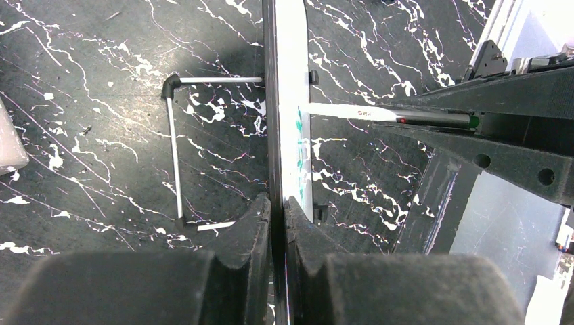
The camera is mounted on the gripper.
**Question:** For this image, determine the depth of the spot at pixel <82, 77>. (in mm)
**Answer:** 257

**Question:** Does the spot at pixel <480, 203> fall at a range of less than 1000 millimeters from the camera? (yes/no)
**Answer:** Yes.

**Question:** How far from the camera would you say the spot at pixel <249, 244> is, in mm?
**Answer:** 83

**Question:** From the spot at pixel <480, 203>, how far is the spot at pixel <82, 77>, in mm?
**Answer:** 616

**Question:** Which one is closer up, the spot at pixel <445, 112> or the spot at pixel <44, 175>?
**Answer:** spot at pixel <445, 112>

**Question:** Can you tell how far the spot at pixel <296, 153> is from the camera, in mm?
**Answer:** 165

